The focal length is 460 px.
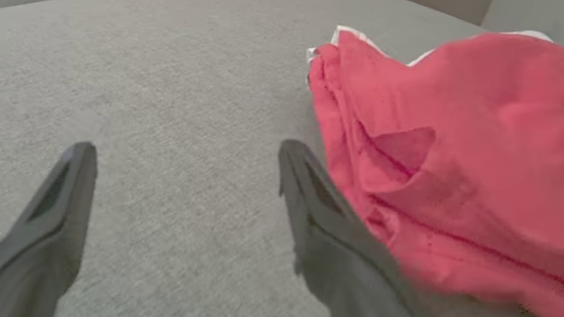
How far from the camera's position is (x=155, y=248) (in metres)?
0.156

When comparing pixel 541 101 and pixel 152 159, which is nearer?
pixel 152 159

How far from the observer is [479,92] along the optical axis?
9.57 inches

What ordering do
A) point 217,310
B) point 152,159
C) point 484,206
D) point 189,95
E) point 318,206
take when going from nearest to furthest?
point 318,206 → point 217,310 → point 484,206 → point 152,159 → point 189,95

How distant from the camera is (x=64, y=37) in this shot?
265mm

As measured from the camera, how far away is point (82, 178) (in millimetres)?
87

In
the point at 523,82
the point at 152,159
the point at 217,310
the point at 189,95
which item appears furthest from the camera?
the point at 523,82

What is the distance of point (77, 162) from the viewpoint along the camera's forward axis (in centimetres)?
8.8

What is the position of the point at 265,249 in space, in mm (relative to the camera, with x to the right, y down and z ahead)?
(-6, 32, 172)

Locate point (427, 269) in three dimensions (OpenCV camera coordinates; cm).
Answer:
(4.5, 3.5, 16.4)

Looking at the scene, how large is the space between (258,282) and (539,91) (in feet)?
0.598

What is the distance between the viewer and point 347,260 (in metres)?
0.081

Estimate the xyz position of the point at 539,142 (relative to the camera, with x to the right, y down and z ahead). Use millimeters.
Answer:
(113, -8, 231)

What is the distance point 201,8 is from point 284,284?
0.870 feet

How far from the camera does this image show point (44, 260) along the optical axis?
2.75 inches

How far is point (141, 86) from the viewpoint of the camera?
0.231 m

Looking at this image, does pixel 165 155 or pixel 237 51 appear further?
pixel 237 51

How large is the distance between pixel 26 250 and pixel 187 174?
12.0cm

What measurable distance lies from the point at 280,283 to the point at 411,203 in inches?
2.02

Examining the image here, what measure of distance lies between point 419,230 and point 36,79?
7.34 inches

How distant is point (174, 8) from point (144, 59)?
0.112 metres

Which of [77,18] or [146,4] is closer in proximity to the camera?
[77,18]

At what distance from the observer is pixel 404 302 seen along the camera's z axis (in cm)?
7.4
